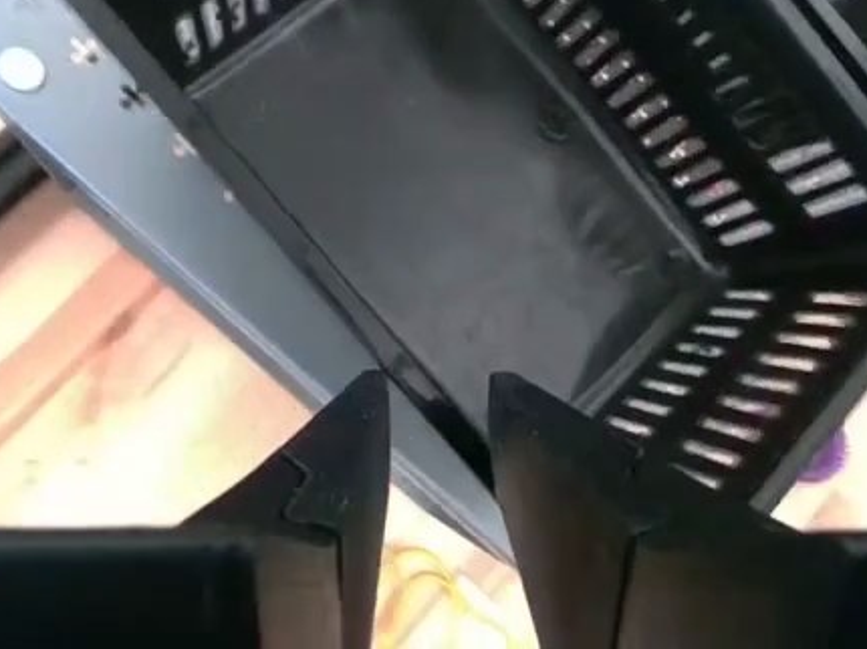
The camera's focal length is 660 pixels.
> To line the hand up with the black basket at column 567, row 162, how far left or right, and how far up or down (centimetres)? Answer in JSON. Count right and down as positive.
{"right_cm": 3.8, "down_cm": -2.9}
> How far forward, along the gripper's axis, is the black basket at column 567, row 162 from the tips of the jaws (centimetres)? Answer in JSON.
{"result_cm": 7.7}
